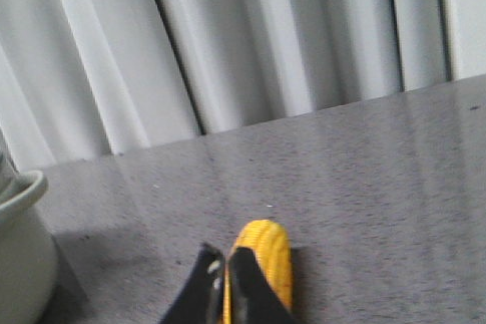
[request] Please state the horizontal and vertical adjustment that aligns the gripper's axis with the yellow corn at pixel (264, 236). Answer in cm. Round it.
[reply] Move the gripper 3 centimetres to the right and 12 centimetres down.
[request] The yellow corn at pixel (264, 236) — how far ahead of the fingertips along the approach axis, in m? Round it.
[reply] 0.22 metres from the fingertips.
